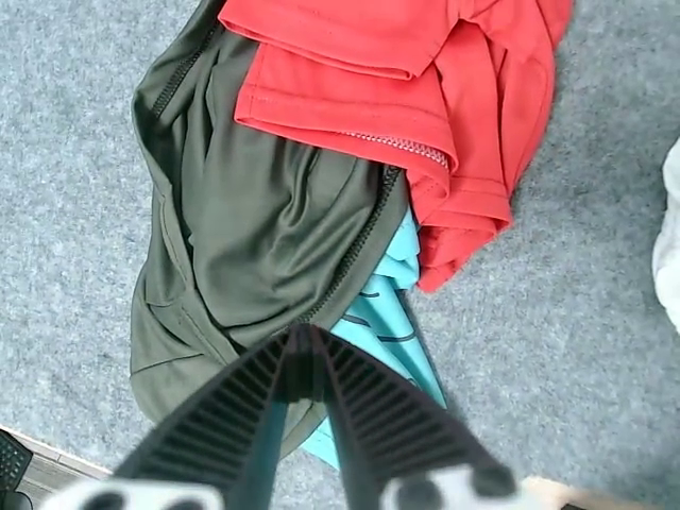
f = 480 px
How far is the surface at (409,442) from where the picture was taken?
about 9 cm
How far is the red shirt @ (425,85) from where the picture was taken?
about 22 cm
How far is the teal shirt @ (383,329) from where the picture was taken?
about 26 cm
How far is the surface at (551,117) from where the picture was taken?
about 24 cm
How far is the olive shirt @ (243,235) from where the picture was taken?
about 24 cm
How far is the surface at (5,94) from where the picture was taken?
about 32 cm
